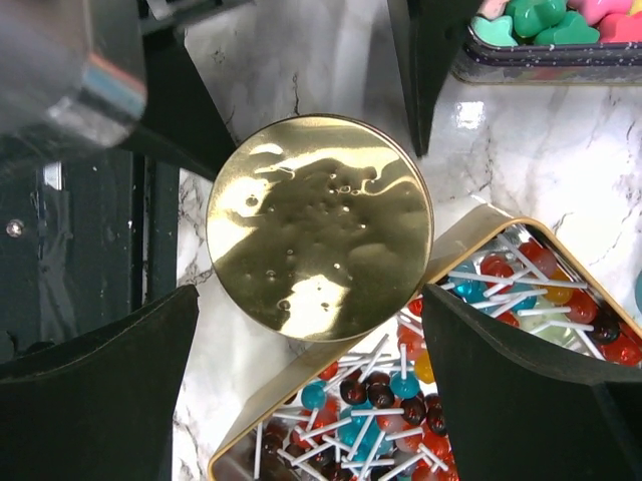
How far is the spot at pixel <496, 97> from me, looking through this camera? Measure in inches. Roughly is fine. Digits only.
7
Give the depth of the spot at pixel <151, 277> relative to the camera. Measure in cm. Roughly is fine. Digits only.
24
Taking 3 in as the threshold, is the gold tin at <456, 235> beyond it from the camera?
Yes.
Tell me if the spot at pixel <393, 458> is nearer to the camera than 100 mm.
No.
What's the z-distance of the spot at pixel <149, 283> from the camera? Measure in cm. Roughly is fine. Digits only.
24
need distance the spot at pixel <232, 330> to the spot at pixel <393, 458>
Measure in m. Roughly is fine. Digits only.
0.11
